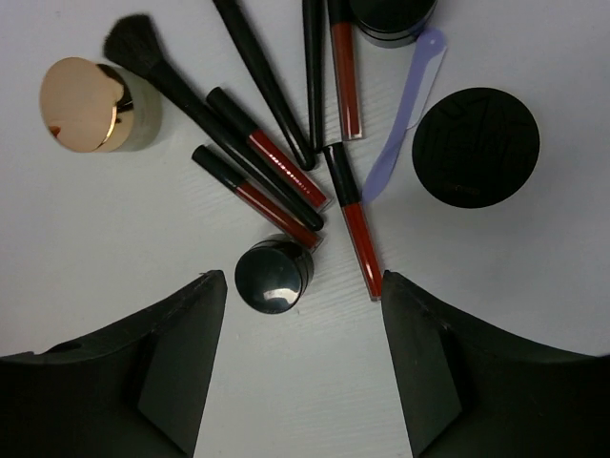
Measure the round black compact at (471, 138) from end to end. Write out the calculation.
Real size ≈ 6.1 cm
Edges: (450, 95), (502, 200)
Size in pixels = sqrt((502 - 450)^2 + (200 - 95)^2) = 117 px
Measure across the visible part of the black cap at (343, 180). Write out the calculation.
Real size ≈ 3.8 cm
Edges: (331, 144), (351, 203)
Size in pixels = sqrt((351 - 331)^2 + (203 - 144)^2) = 62 px
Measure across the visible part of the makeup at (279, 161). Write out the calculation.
Real size ≈ 10.3 cm
Edges: (210, 92), (324, 206)
Size in pixels = sqrt((324 - 210)^2 + (206 - 92)^2) = 161 px
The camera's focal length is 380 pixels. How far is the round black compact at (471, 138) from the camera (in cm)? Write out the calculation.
Distance = focal length * real size / size in pixels = 380 * 6.1 / 117 = 19.8 cm
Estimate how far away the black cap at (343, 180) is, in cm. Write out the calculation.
Distance = focal length * real size / size in pixels = 380 * 3.8 / 62 = 23.3 cm
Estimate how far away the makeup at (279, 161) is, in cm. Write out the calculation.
Distance = focal length * real size / size in pixels = 380 * 10.3 / 161 = 24.3 cm
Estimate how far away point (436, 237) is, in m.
0.23
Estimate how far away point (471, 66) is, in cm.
20.9
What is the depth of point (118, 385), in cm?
6.6
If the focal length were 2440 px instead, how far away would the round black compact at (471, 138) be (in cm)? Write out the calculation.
Distance = focal length * real size / size in pixels = 2440 * 6.1 / 117 = 127.2 cm
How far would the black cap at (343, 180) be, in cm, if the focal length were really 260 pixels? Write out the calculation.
Distance = focal length * real size / size in pixels = 260 * 3.8 / 62 = 15.9 cm
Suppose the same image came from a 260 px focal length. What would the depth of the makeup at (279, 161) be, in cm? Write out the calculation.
Distance = focal length * real size / size in pixels = 260 * 10.3 / 161 = 16.6 cm
